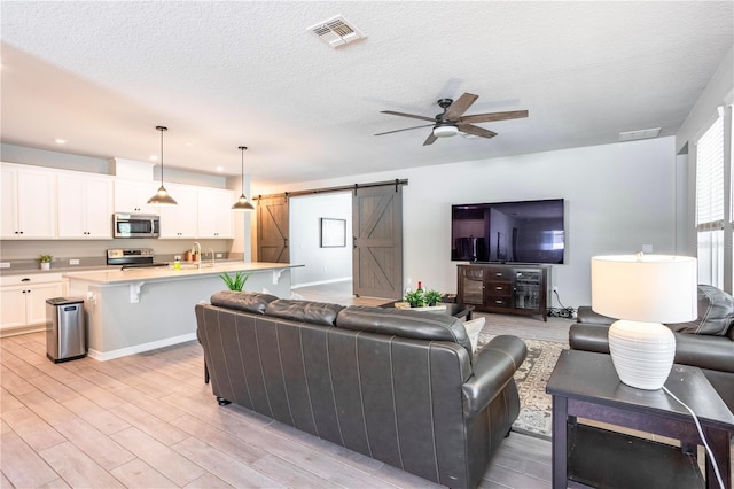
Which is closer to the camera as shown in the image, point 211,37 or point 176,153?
point 211,37

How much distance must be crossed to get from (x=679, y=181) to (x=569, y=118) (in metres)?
2.16

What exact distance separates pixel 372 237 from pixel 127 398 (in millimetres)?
5308

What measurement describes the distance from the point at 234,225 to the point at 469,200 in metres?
4.77

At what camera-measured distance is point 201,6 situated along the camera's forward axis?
209 centimetres

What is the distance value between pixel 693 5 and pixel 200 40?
10.2 feet

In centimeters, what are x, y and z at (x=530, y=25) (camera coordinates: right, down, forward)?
(106, -141, 233)

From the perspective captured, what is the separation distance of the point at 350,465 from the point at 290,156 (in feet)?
16.1

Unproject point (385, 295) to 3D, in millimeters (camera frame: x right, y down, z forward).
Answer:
(392, 1056, 7445)

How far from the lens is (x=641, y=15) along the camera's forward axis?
2.23 meters

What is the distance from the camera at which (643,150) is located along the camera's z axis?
201 inches

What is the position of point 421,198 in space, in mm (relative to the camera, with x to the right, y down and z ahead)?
(1061, -905, 7012)

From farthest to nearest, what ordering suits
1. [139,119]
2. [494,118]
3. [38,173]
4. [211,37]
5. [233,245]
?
[233,245] > [38,173] > [139,119] > [494,118] > [211,37]

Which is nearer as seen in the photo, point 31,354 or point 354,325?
point 354,325

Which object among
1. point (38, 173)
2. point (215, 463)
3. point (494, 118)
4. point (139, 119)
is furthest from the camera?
point (38, 173)

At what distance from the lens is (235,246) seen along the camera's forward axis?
758cm

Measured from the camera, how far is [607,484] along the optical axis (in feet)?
5.17

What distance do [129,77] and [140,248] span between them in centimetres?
427

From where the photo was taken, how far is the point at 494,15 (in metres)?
2.21

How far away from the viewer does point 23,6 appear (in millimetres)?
2082

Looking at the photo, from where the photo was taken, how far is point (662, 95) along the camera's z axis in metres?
3.51

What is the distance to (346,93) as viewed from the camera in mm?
3404
